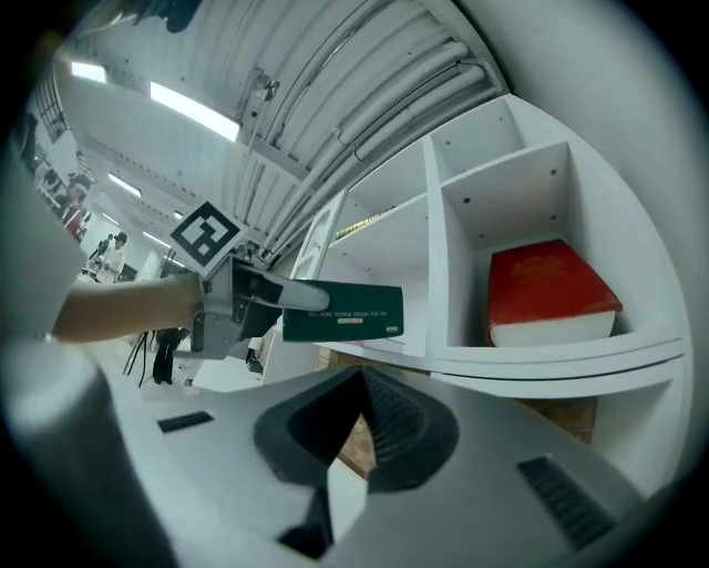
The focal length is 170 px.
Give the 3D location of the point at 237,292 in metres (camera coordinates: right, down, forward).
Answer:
(-0.114, 0.010, 0.140)

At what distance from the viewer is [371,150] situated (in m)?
1.010

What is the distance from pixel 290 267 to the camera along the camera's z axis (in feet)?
7.403

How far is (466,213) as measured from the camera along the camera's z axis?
318mm

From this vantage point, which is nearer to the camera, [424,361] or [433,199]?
[424,361]

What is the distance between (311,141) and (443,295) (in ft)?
6.213

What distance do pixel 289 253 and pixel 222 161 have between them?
1.775 meters

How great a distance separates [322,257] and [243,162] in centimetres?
218.8

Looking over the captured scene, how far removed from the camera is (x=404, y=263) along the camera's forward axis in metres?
0.566

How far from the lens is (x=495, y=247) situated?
37.4cm

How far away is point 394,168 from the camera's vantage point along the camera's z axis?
21.75 inches

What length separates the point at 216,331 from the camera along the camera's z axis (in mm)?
134

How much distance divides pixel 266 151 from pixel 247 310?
6.618 ft

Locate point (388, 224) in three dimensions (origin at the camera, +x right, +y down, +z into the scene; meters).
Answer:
(0.081, -0.149, 0.416)

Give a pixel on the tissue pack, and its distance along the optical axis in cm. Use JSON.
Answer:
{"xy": [341, 315], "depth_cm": 19.3}

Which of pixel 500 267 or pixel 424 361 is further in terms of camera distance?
pixel 500 267

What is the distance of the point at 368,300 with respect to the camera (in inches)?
8.24

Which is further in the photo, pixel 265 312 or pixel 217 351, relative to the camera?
pixel 265 312
